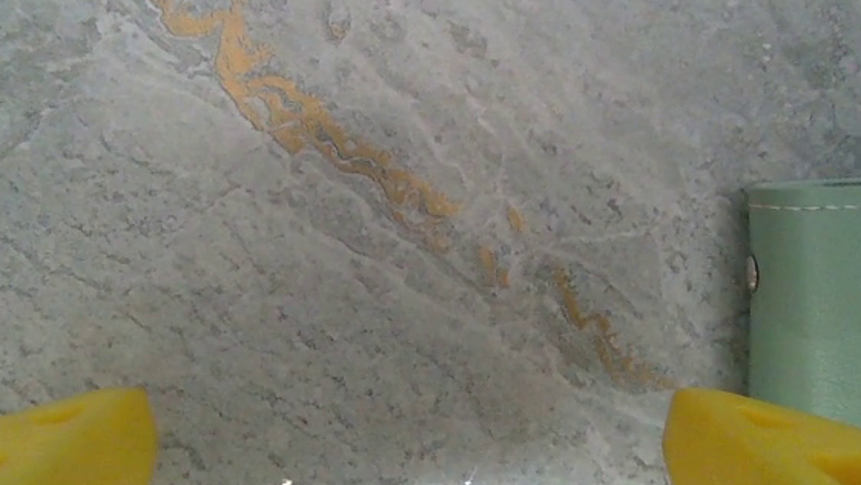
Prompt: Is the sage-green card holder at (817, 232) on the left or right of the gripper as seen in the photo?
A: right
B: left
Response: A: right

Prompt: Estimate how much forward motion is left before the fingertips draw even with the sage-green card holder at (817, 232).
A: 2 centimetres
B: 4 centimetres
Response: A: 2 centimetres

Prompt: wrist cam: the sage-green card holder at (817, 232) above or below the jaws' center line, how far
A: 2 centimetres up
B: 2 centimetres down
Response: A: 2 centimetres up

